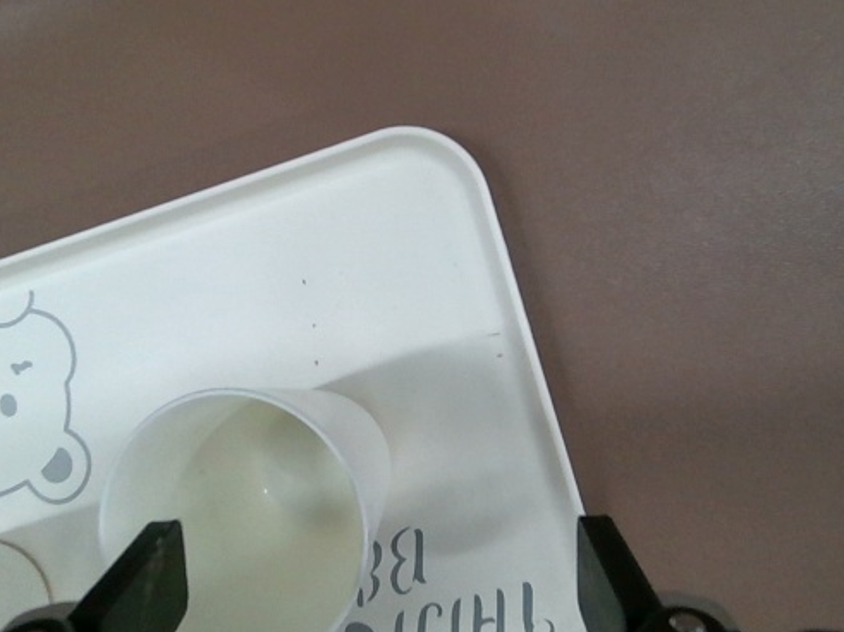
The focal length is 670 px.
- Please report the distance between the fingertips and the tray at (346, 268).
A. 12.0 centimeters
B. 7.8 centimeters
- A
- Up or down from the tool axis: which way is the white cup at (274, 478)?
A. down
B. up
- A
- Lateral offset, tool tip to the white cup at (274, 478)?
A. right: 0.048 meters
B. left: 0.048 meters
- B
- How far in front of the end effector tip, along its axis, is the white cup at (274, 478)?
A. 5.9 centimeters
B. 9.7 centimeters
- B
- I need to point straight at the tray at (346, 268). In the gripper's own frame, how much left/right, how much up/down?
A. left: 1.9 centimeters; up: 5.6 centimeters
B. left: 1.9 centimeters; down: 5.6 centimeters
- A
